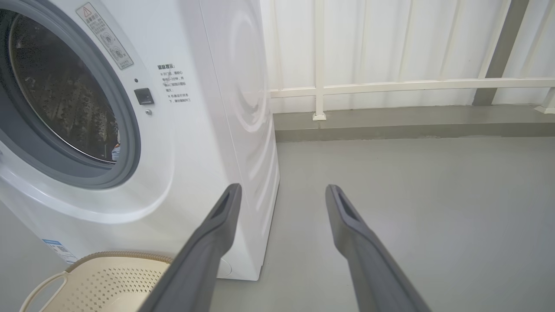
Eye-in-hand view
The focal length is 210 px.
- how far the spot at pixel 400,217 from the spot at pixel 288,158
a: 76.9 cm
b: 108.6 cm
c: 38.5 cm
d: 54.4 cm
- d
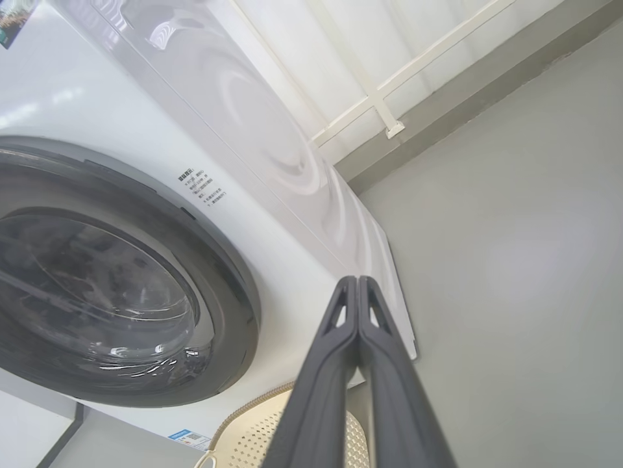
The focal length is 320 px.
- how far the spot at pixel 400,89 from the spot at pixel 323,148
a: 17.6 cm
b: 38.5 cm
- b
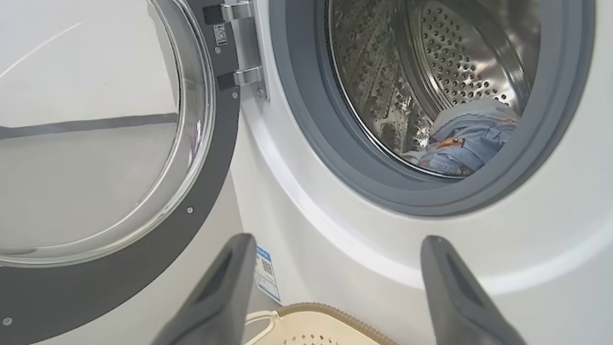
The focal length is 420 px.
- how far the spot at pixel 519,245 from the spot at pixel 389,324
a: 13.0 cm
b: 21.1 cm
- b
